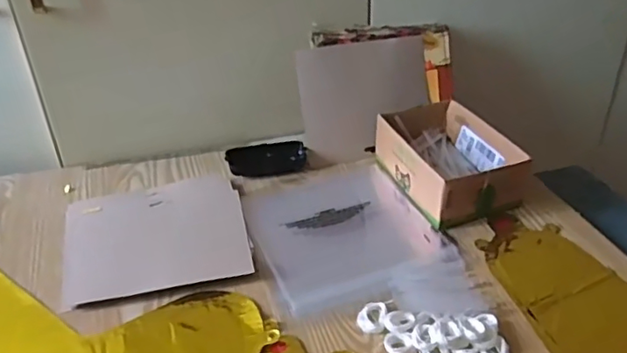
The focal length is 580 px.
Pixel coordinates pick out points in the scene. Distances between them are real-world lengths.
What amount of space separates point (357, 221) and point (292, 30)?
298 mm

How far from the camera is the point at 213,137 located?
2.854 ft

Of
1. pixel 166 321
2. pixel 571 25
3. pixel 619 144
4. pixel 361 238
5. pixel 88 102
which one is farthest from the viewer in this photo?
pixel 619 144

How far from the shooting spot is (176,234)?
69.1 cm

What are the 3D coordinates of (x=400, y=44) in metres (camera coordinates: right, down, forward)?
(0.129, -0.196, 0.853)

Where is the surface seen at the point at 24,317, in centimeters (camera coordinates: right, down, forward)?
(-29.5, 14.4, 59.9)

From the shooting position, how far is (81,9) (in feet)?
2.402

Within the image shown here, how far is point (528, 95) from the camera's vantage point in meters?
1.002

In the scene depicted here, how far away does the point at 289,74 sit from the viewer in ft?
2.808

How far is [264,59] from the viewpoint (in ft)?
2.751

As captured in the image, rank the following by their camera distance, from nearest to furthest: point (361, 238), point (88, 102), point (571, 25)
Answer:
point (361, 238)
point (88, 102)
point (571, 25)

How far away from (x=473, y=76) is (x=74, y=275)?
2.209ft

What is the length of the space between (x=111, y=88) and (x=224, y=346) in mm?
416

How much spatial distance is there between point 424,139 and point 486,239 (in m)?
0.199

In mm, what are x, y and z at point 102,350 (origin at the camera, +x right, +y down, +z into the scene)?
(-201, 167, 560)

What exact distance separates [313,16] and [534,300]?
485mm

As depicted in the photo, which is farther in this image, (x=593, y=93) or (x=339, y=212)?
(x=593, y=93)

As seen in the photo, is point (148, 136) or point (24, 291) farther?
point (148, 136)

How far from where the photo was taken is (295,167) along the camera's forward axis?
0.825 m

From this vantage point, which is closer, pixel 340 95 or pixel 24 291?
pixel 24 291

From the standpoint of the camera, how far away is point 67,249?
2.227 feet

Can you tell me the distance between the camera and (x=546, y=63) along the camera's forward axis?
98.6 cm

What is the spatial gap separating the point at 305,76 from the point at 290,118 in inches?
3.55
